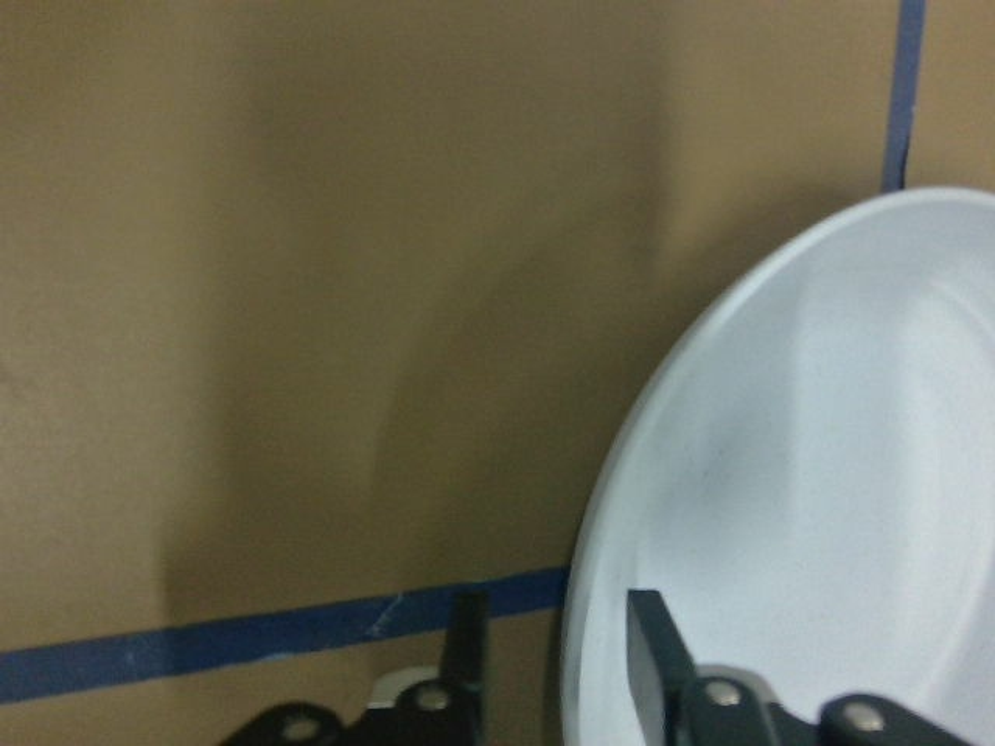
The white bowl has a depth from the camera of 197 millimeters.
